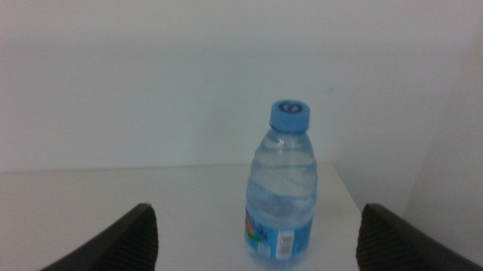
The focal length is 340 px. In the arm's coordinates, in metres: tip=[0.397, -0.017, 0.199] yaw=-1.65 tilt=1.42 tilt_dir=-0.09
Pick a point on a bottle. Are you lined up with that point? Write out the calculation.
Bottle: at (281, 187)
Where the gripper would land if lowered straight down: below the image
Offset right in the image ≈ 0.031 m
Offset up in the image ≈ 0.143 m
Image right, in the arm's axes = (cos(yaw), sin(yaw)) = (cos(-1.65), sin(-1.65)) = (-0.079, -0.997)
Image up, in the arm's axes = (-sin(yaw), cos(yaw)) = (0.997, -0.079)
Move = offset right × image right + offset up × image up = 0.031 × (-0.079, -0.997) + 0.143 × (0.997, -0.079) = (0.140, -0.042) m
Goal = tip + move = (0.397, -0.017) + (0.140, -0.042) = (0.537, -0.059) m
Distance to move = √(0.140² + (-0.042)²) = 0.146 m
Lined up (within 0.02 m)? 0.146 ≥ 0.02, so no
